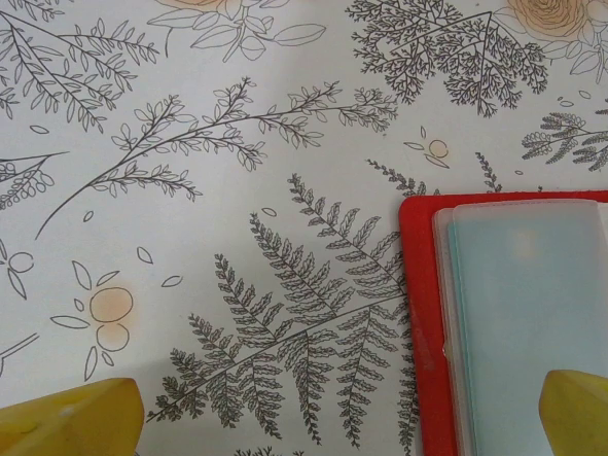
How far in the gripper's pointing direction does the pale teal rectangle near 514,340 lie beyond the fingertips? 3.8 cm
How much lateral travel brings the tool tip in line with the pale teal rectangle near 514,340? right 5.9 cm
